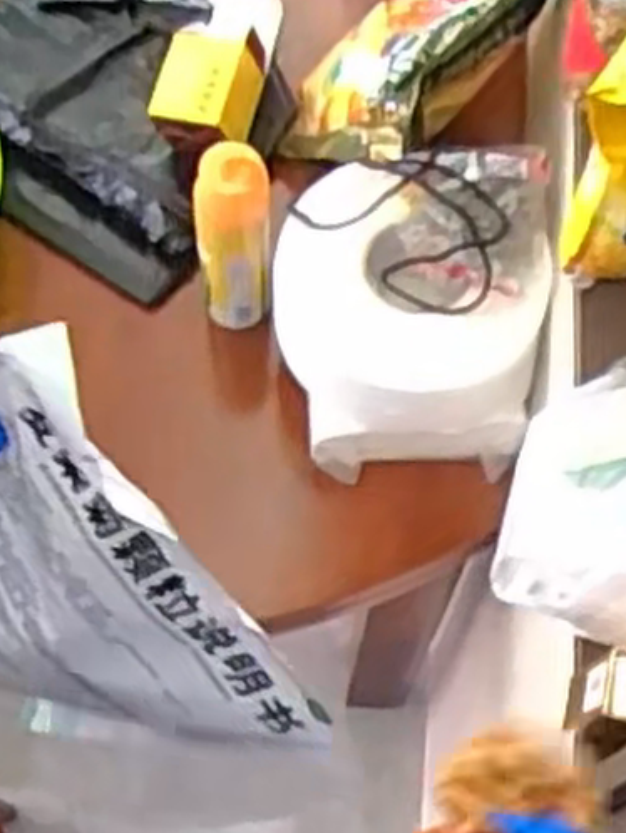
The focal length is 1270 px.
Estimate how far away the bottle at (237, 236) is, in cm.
113.3
